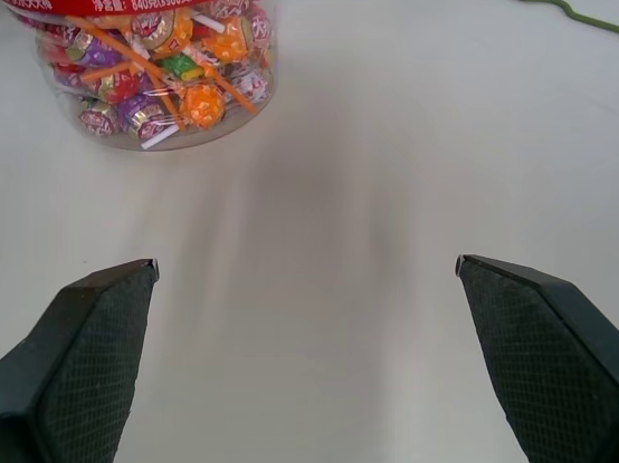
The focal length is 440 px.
1. What's the depth of pixel x=69, y=453 in this frame in centimeters? Round it. Answer in a sentence.
In this image, the depth of pixel x=69, y=453 is roughly 6 centimetres.
2. Estimate depth: pixel x=346, y=292. Answer in centimeters. Round it. Answer in a sentence.
Looking through the camera, pixel x=346, y=292 is about 20 centimetres away.
3. camera to pixel x=205, y=238 longer than camera to pixel x=364, y=142? Return a boolean.
False
4. For the log: distance between pixel x=69, y=453 and pixel x=346, y=292 in centimeters? Round it. Answer in a sentence.
The estimated distance from pixel x=346, y=292 to pixel x=69, y=453 is 15 centimetres.
5. What distance separates pixel x=171, y=146 from the camera in centimeters? Round it. Answer in a sentence.
From the lens, pixel x=171, y=146 is about 26 centimetres away.
6. How far from pixel x=364, y=142 is pixel x=205, y=238 in centimeters? Round it. Answer in a sentence.
The distance from pixel x=205, y=238 to pixel x=364, y=142 is 11 centimetres.
